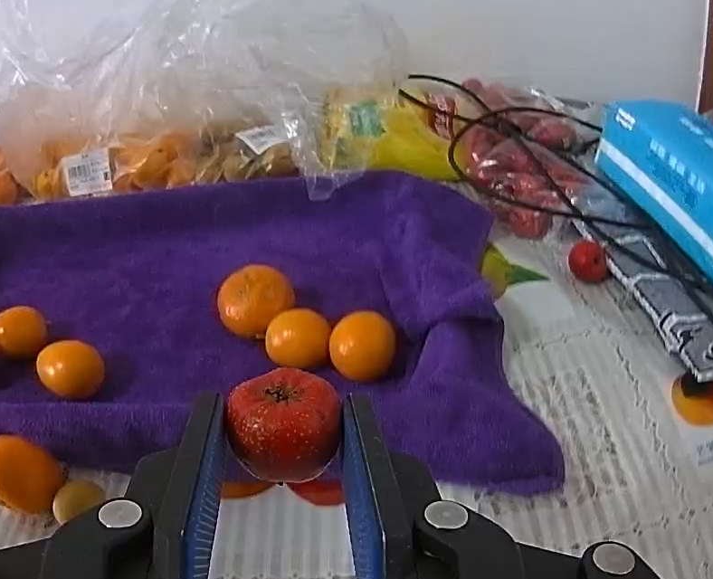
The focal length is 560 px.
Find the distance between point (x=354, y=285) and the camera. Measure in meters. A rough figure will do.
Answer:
Point (x=354, y=285) is at a depth of 0.34 m.
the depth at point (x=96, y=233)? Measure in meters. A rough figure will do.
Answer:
The camera is separated from point (x=96, y=233) by 0.38 m.
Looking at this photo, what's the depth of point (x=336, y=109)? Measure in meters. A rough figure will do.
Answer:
In camera coordinates, point (x=336, y=109) has a depth of 0.42 m.
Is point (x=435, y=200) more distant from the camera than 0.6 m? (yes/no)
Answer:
No.
